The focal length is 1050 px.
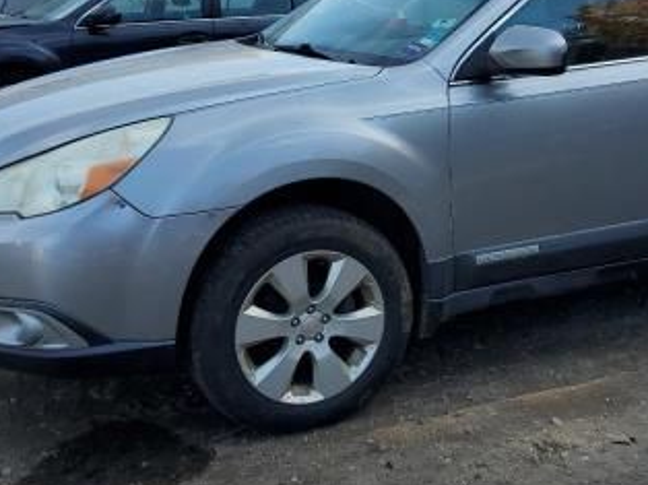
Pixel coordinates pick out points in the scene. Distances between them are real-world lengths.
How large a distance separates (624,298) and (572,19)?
60.4 inches

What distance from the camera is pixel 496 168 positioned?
11.9ft

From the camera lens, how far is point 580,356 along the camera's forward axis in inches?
163

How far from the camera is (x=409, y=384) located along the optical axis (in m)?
3.94

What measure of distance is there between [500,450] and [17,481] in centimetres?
151

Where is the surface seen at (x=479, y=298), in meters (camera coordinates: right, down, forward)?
(0.56, 0.20, 3.75)

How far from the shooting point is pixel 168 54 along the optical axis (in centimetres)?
442

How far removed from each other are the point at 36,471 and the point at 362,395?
1056mm

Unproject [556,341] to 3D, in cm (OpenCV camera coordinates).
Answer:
(96, 41, 429)

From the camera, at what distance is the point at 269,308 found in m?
3.44

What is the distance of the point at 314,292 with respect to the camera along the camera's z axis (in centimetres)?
348

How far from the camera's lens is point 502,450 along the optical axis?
3396mm

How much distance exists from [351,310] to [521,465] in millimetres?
752

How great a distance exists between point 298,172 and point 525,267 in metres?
0.98

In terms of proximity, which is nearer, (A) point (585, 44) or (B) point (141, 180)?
(B) point (141, 180)

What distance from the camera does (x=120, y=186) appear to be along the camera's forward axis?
3.23 meters

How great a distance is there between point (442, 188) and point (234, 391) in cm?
96

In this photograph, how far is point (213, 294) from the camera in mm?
3321

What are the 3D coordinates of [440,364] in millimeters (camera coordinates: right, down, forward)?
(458, 477, 4121)
